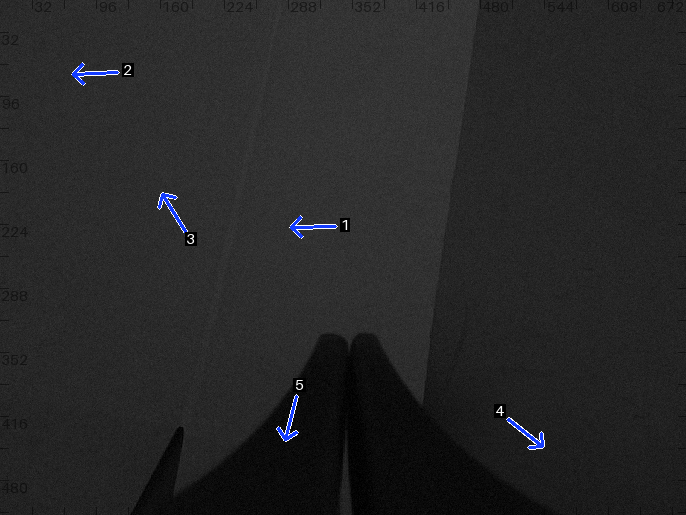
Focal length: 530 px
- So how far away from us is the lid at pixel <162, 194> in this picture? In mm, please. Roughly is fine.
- 259 mm
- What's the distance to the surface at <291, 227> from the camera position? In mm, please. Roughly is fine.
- 251 mm
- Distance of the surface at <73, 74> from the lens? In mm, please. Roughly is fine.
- 275 mm
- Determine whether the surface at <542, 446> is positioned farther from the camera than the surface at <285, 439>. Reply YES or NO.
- YES
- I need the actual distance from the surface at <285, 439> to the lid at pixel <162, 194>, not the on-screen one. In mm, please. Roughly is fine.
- 204 mm
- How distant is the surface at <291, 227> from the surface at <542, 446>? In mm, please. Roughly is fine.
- 145 mm
